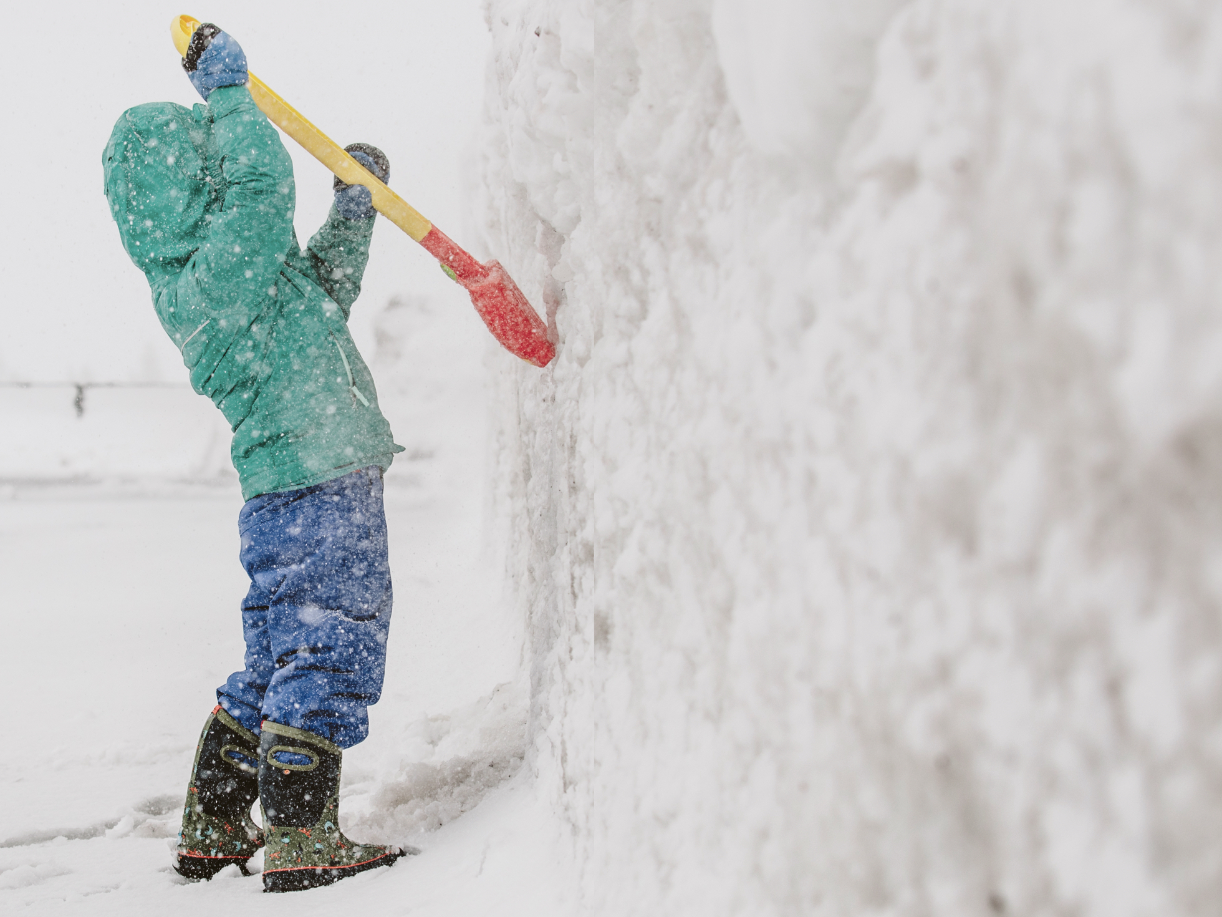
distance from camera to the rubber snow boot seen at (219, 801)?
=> 60in
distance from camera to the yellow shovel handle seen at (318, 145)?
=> 60in
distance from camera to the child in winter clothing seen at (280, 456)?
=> 58in
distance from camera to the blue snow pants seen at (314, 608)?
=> 56in
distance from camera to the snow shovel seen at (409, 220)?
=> 61in
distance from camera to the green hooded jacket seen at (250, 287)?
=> 57in
